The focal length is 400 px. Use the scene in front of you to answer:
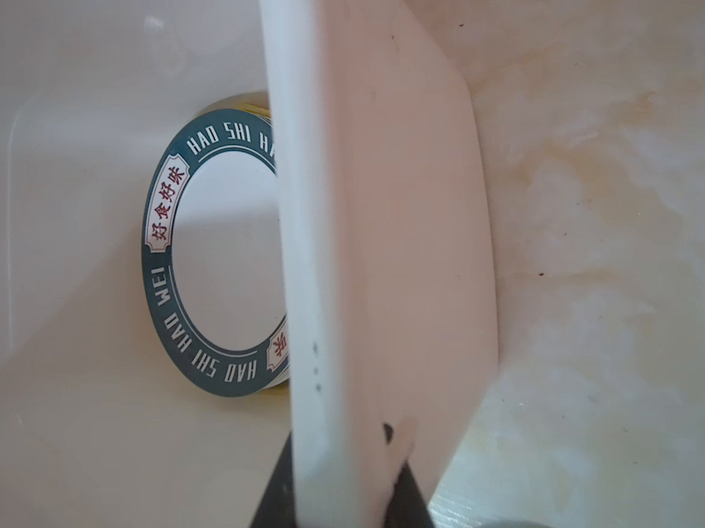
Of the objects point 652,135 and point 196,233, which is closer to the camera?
point 652,135

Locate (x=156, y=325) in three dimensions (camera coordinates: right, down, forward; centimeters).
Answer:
(-14.6, 4.1, 29.7)

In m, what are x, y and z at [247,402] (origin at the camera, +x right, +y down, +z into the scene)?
(-0.071, 0.085, 0.275)

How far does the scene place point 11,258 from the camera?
9.95 inches

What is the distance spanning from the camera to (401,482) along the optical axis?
7.8 centimetres

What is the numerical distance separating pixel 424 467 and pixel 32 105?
0.296 m

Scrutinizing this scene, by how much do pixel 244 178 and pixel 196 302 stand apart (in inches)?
3.55

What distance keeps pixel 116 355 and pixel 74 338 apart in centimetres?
3.0

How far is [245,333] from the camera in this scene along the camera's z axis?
26.1 cm

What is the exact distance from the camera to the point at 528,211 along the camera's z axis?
0.216 meters

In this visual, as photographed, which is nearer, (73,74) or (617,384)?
(617,384)

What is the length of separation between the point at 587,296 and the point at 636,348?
0.028 meters

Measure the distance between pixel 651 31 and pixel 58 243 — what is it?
0.366 metres

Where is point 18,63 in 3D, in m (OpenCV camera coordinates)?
(-0.193, -0.108, 0.212)

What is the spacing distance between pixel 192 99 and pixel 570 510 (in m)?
0.320

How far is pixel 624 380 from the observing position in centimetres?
20.0

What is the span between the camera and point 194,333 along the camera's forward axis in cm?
28.2

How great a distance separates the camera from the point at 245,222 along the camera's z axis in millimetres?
264

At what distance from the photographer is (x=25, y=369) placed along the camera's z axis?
0.257 metres

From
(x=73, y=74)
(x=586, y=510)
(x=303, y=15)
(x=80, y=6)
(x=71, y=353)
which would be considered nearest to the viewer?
(x=303, y=15)

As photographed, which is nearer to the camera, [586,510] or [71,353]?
[586,510]

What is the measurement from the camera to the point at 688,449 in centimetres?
19.0

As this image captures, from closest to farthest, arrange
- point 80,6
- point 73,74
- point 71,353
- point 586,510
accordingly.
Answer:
1. point 80,6
2. point 586,510
3. point 73,74
4. point 71,353
